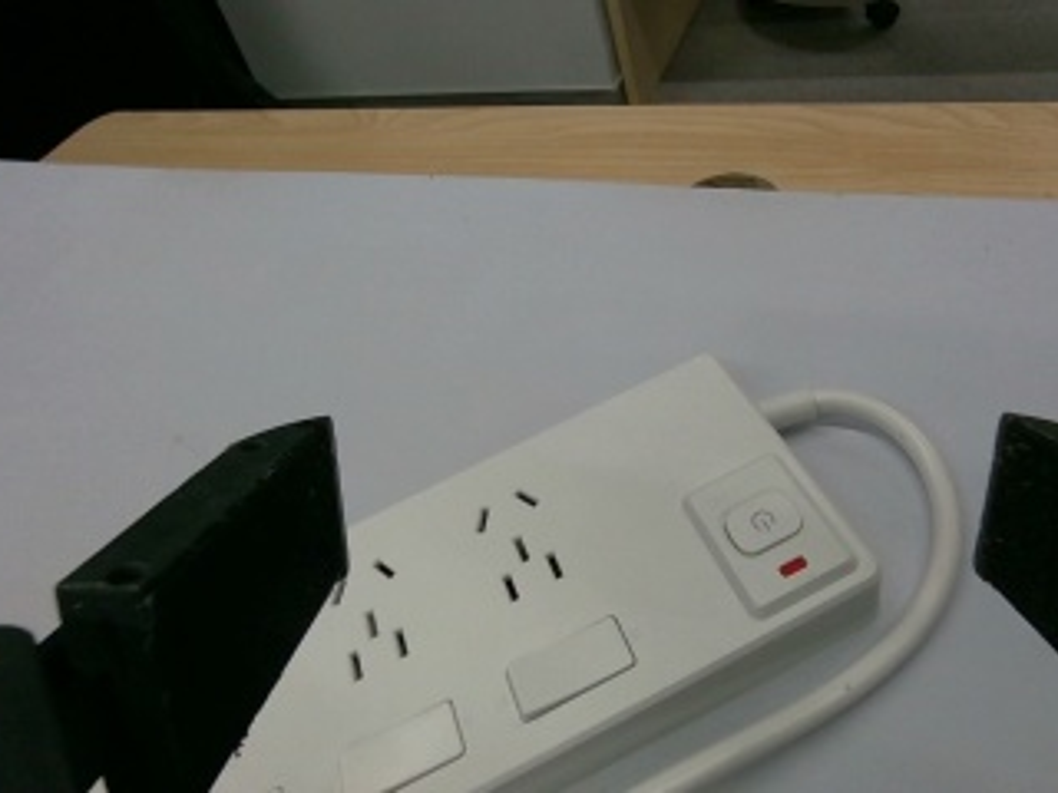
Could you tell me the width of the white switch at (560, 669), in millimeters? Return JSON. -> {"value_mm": 13}
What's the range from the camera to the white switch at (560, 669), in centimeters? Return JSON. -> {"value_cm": 17.0}
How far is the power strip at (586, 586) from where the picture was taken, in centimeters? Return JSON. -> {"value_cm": 18.2}
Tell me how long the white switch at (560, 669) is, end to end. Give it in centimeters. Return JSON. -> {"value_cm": 2.8}
